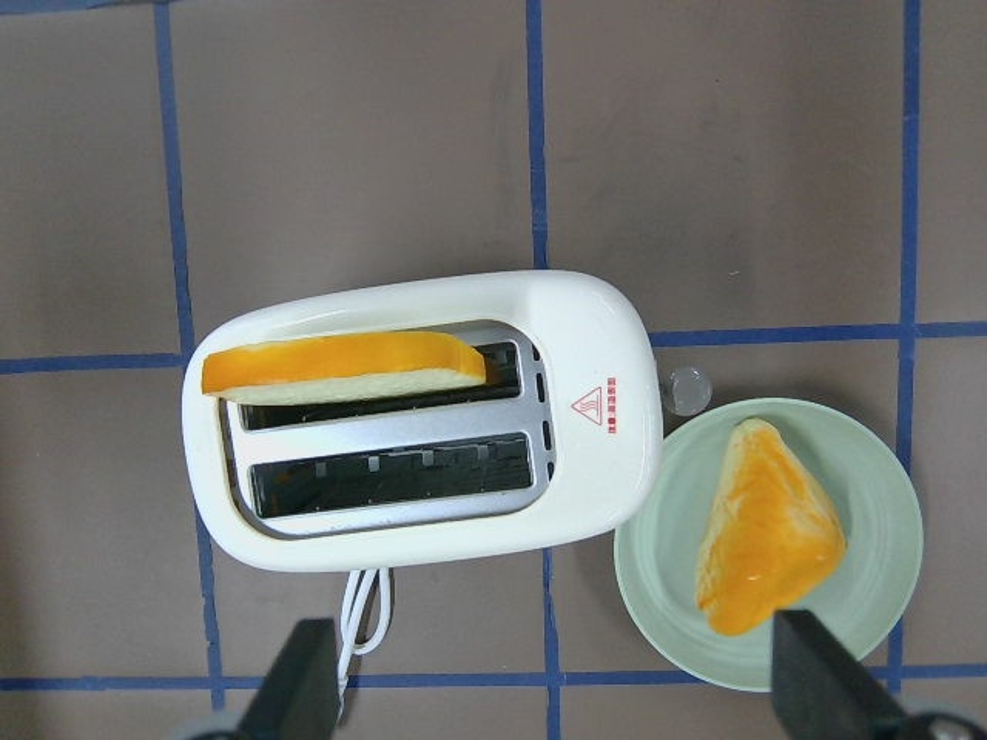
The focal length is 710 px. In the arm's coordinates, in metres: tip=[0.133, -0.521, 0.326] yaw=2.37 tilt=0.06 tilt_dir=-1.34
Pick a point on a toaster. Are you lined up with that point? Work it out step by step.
Toaster: at (535, 458)
Where the gripper would land: (544, 475)
Offset right in the image ≈ -0.003 m
Offset up in the image ≈ 0.008 m
Image right, in the arm's axes = (cos(yaw), sin(yaw)) = (cos(2.37), sin(2.37)) = (-0.717, 0.697)
Image up, in the arm's axes = (-sin(yaw), cos(yaw)) = (-0.697, -0.717)
Move = offset right · image right + offset up · image up = -0.003 · (-0.717, 0.697) + 0.008 · (-0.697, -0.717) = (-0.003, -0.008) m
New position = tip + move = (0.133, -0.521) + (-0.003, -0.008) = (0.130, -0.529) m
Distance to move = √((-0.003)² + (-0.008)²) = 0.009 m
Lined up (within 0.02 m)? 0.009 < 0.02, so yes
